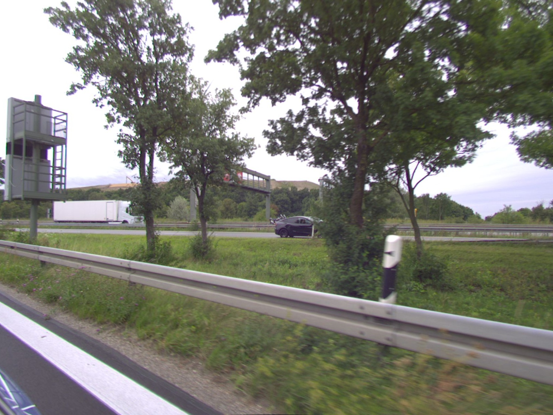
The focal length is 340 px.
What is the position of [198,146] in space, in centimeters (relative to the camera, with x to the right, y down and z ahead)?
(-367, -279, 1624)

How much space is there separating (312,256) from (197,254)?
6.42 m

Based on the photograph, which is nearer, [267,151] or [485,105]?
[485,105]

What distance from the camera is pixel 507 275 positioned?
1556 cm

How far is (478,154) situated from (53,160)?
1403 cm

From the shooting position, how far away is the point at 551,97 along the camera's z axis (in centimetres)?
463

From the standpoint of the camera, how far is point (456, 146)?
7284 millimetres

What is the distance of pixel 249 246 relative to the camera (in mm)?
22464

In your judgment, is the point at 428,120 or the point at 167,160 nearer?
the point at 428,120

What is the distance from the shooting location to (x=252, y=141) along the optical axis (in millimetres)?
20014

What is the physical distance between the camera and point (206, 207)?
1867cm

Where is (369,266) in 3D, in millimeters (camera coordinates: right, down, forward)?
(4566, 2801, 16955)

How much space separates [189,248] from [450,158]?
1580 cm

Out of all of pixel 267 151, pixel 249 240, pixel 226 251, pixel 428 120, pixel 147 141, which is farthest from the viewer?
pixel 249 240

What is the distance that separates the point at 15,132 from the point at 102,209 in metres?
42.1

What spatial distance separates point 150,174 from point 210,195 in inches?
289

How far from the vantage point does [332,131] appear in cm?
626

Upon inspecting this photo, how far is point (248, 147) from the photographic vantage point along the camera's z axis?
19.9m

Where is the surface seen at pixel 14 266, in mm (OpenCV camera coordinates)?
(-6101, 1324, 7972)

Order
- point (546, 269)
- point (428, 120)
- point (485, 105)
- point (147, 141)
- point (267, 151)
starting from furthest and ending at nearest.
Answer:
1. point (546, 269)
2. point (147, 141)
3. point (267, 151)
4. point (428, 120)
5. point (485, 105)

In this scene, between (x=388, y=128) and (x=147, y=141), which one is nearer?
(x=388, y=128)

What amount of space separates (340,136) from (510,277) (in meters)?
13.7

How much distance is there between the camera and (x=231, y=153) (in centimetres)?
1921
